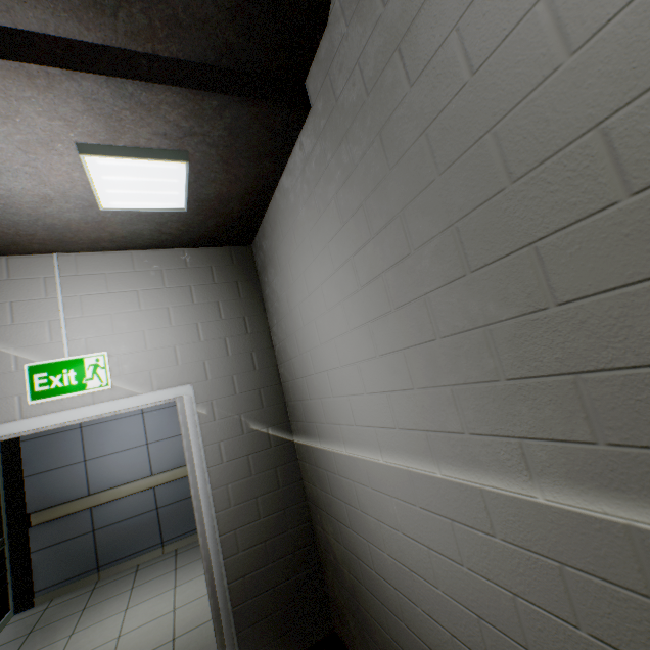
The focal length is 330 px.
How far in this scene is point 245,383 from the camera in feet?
9.23

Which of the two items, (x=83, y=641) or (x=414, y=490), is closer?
(x=414, y=490)

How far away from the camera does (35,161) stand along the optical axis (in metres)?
1.64

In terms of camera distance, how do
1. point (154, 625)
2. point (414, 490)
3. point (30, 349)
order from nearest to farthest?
1. point (414, 490)
2. point (30, 349)
3. point (154, 625)

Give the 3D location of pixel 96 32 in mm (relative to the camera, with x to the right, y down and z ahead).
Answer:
(-908, -1164, 1301)

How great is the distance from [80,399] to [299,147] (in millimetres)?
2277

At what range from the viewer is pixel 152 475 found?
16.5 ft

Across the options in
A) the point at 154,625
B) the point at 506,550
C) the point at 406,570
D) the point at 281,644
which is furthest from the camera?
the point at 154,625

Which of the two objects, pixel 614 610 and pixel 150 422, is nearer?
pixel 614 610

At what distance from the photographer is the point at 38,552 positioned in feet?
14.4

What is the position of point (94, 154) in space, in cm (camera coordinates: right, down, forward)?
(-114, -84, 162)

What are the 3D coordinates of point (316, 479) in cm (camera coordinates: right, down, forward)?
(-7, 119, 250)

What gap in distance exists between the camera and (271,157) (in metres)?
2.02

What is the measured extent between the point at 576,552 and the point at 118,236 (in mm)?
3005

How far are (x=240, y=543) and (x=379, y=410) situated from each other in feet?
5.98

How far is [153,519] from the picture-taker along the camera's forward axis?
4969 millimetres

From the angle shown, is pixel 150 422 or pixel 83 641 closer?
pixel 83 641

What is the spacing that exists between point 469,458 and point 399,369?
0.42 m

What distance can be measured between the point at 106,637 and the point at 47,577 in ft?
6.27

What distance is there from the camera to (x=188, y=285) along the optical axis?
282cm

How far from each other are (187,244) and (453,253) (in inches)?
95.9

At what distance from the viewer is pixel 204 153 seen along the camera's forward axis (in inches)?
73.1

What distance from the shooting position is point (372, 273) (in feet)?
4.78
